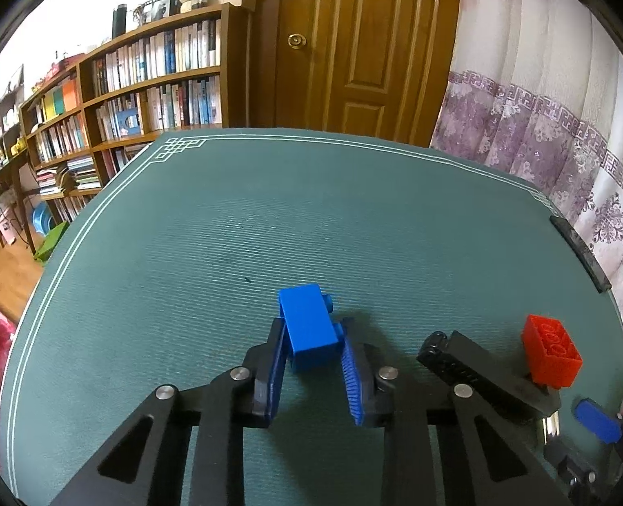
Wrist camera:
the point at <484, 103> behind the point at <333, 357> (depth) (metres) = 0.394
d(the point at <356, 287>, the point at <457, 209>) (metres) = 0.174
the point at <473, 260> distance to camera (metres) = 0.191
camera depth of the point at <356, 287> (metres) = 0.161
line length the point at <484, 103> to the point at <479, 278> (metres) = 0.681
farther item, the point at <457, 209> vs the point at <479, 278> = point at <457, 209>
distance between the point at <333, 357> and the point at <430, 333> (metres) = 0.069
